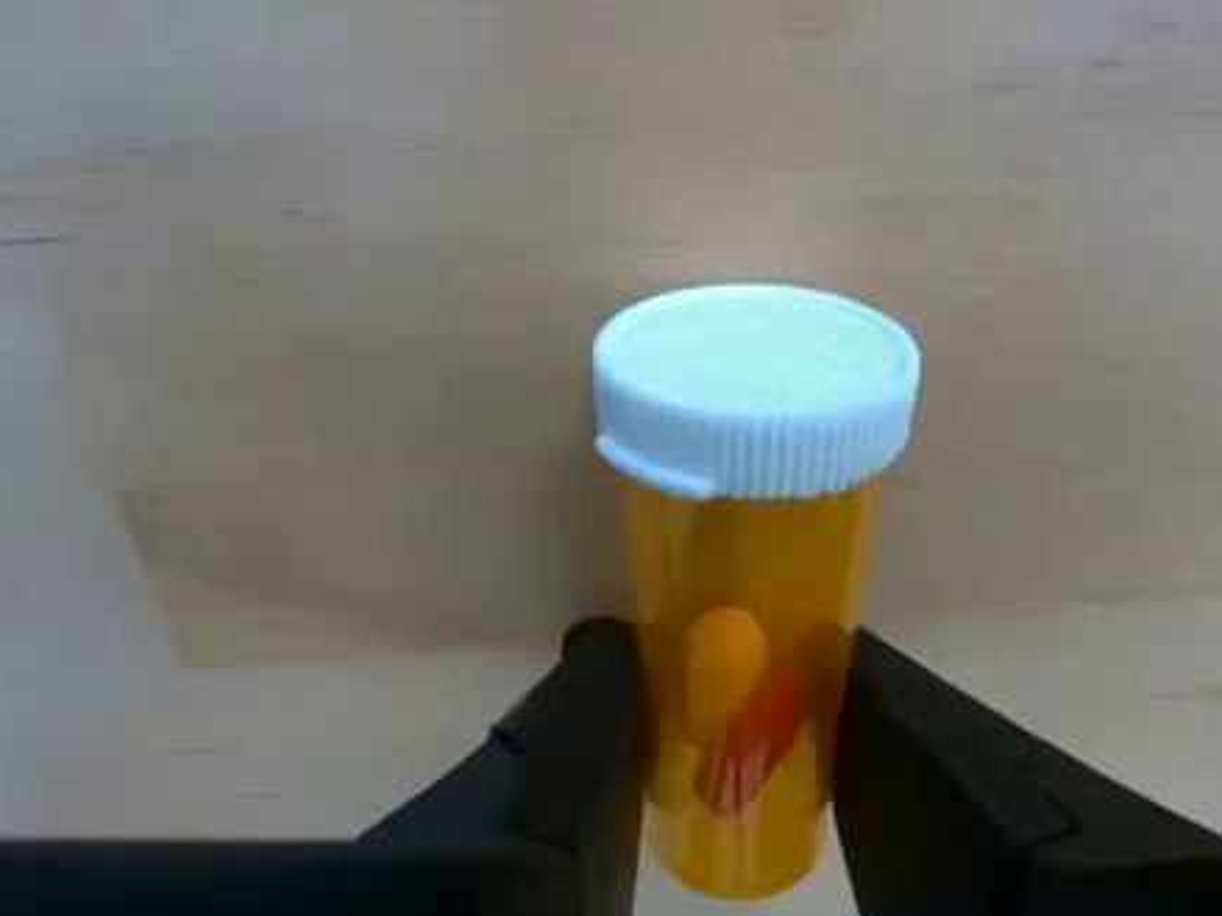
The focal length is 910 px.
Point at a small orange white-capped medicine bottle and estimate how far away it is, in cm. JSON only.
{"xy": [755, 377], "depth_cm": 7.7}
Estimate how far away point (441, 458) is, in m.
0.104
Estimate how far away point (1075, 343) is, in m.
0.099
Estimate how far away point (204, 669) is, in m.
0.119
